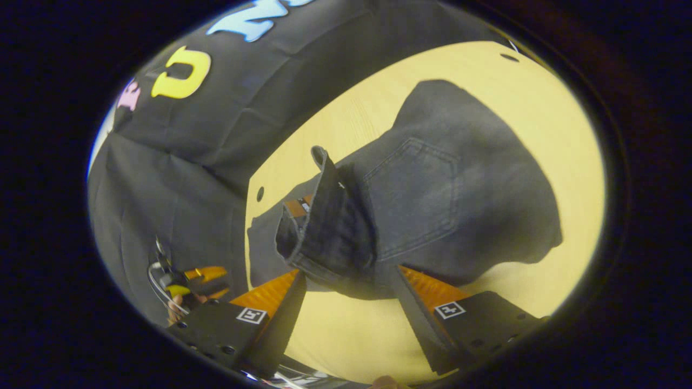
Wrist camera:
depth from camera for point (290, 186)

15.4 inches.

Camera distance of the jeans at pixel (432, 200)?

5.3 inches.

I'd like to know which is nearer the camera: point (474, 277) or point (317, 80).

Point (474, 277).

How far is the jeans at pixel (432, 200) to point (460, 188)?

1.1 inches.

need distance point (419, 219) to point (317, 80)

25.1 inches.

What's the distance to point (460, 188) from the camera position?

4.6 inches.

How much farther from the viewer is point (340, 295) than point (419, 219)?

3.1 inches.

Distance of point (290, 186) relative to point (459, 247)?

14.4 inches.

